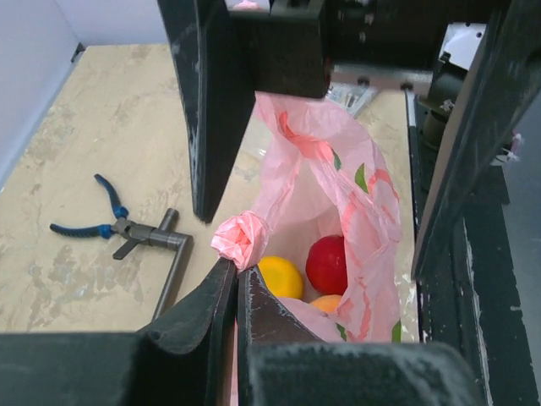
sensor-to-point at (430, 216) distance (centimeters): 12.8
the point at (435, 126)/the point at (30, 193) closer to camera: point at (435, 126)
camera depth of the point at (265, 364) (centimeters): 3.2
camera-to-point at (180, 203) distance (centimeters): 57.4
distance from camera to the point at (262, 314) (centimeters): 8.7
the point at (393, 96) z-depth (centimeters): 64.1
